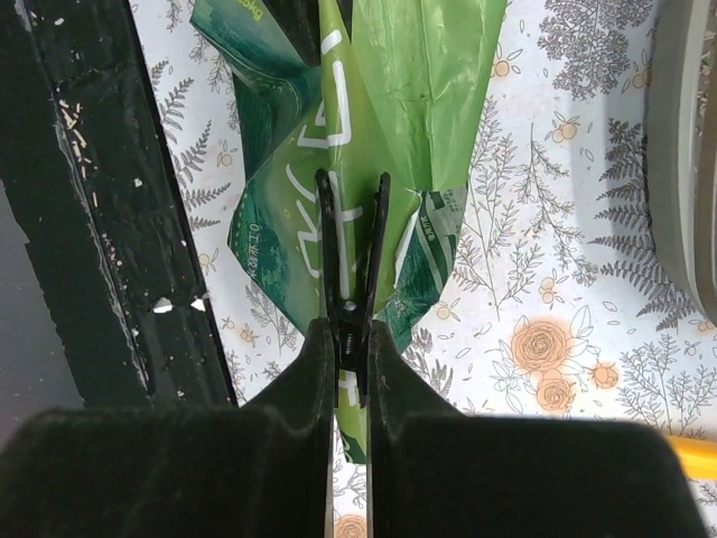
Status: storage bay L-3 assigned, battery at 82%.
What's the distance to the black clip at pixel x=378, y=235 from the camera position? A rough figure will do.
Answer: About 5 inches
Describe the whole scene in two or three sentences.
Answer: A dark gripper holds a black clip with a spring against a crumpled green plastic bag. The bag lies on a white surface printed with ferns and orange flowers. A worn dark edge runs along the left, and a pale rounded rim and a yellow-orange object show at the right.
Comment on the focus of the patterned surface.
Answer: Fairly sharp, with the print clearly visible.
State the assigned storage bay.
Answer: L-3
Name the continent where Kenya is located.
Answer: Africa
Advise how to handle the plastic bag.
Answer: Grip it gently to avoid tearing it.
